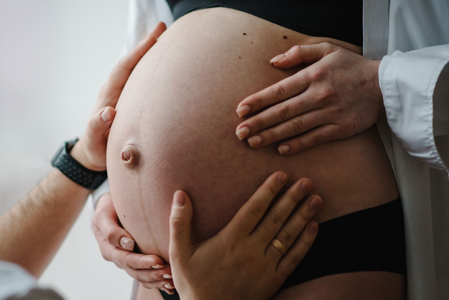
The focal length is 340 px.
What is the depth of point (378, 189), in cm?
25.4
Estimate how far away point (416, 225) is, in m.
0.257
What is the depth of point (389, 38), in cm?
27.9
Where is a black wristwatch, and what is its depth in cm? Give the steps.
Location: (77, 168)
Edge pixels: (56, 152), (99, 186)
Apparent size = √((99 − 56)² + (186 − 152)²) = 55 px
True size ≈ 6.3 cm
Depth = focal length × true size ÷ apparent size = 340 × 6.3 ÷ 55 = 38.9 cm
